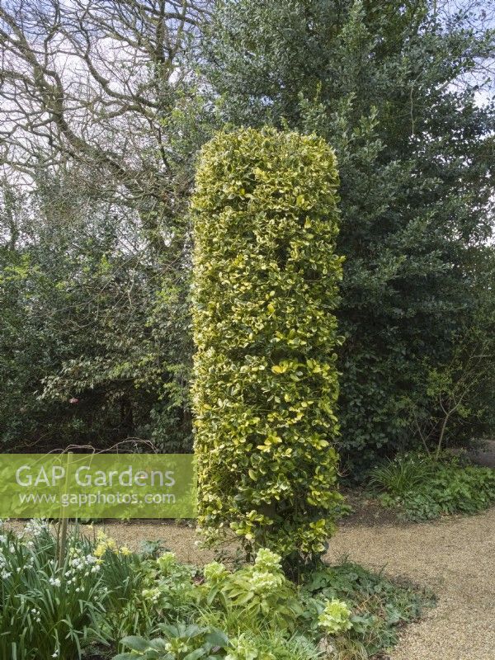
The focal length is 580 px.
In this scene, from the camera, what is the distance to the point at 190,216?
6047 mm

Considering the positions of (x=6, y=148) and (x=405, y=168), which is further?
(x=6, y=148)

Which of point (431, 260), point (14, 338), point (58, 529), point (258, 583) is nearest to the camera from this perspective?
point (258, 583)

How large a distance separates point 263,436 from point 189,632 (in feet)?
4.35

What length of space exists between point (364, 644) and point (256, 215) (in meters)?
2.50

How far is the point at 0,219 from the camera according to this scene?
827 centimetres

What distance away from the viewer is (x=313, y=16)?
6168 millimetres

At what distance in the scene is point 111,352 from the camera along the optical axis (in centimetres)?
679

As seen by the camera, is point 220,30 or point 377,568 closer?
point 377,568

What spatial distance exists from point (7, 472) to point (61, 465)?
127cm

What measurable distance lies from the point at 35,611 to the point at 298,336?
6.55 feet

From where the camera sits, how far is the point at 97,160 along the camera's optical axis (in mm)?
7301

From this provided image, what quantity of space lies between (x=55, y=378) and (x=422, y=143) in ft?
16.3

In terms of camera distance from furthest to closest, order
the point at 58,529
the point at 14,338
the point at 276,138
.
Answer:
the point at 14,338 → the point at 276,138 → the point at 58,529

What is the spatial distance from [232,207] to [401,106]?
363 centimetres

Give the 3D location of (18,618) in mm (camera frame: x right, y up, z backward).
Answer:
(-1028, -1295, -2586)

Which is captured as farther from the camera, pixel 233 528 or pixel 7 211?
pixel 7 211

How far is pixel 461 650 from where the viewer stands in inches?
116

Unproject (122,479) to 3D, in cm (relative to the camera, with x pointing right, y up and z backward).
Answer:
(-136, -163, -625)

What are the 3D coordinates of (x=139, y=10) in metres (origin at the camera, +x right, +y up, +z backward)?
(-1.62, 4.78, -8.60)

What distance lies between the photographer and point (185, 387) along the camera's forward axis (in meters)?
6.03

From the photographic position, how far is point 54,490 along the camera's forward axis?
6102mm

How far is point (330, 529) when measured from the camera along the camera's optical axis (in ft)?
11.9
